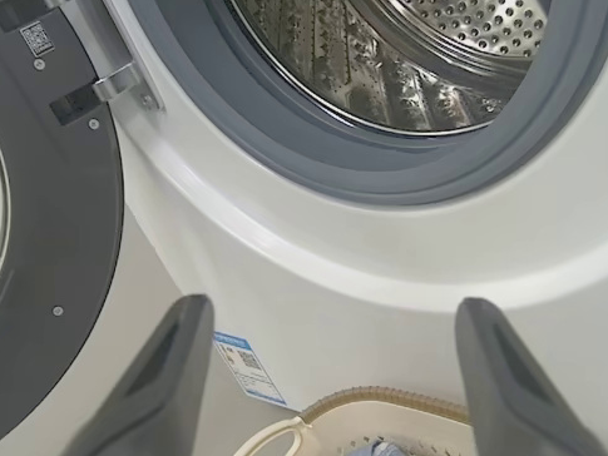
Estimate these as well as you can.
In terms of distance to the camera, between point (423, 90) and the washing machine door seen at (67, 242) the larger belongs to point (423, 90).
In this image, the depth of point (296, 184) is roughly 46 cm.
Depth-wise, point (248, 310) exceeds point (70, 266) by 9 cm.
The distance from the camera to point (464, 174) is 37 cm.
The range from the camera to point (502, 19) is 62 cm.
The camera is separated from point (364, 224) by 44 cm.
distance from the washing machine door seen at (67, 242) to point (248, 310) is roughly 18 cm
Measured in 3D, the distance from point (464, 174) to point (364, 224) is 10 cm.
